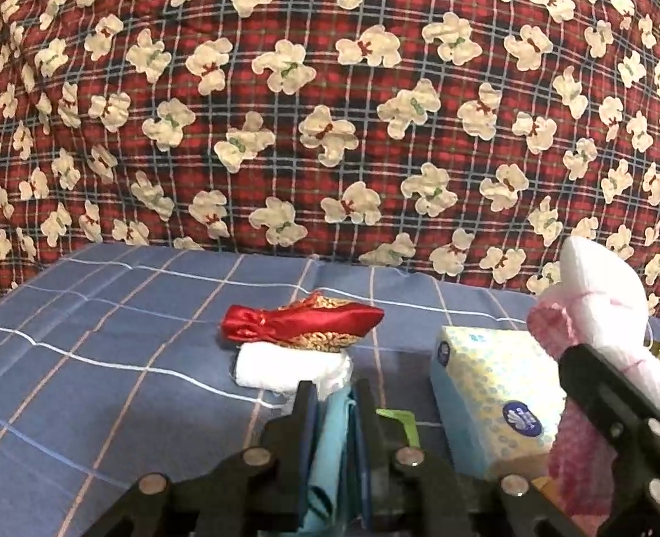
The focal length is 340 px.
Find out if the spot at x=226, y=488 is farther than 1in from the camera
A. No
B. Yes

B.

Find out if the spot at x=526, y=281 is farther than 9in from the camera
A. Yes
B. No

A.

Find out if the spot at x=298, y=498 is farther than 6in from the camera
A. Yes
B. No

B.

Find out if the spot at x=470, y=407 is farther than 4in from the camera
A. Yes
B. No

A.

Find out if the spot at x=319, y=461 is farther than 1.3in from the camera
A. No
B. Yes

B.

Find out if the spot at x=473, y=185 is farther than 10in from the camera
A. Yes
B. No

A.

